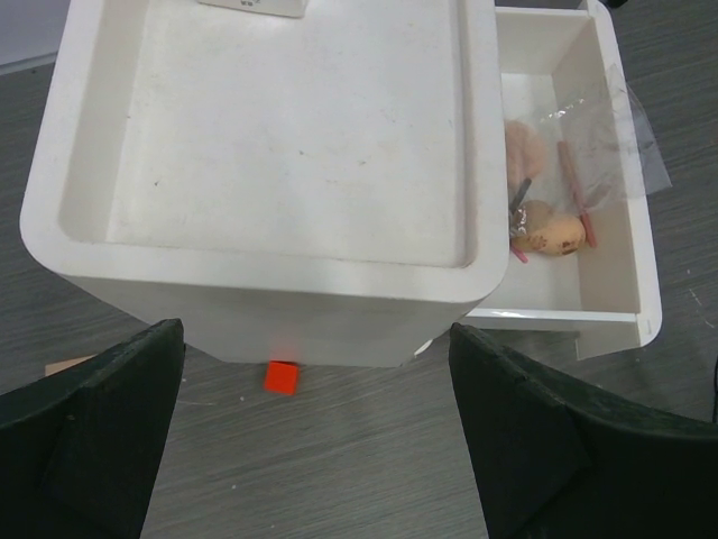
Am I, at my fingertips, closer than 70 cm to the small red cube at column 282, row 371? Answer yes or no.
Yes.

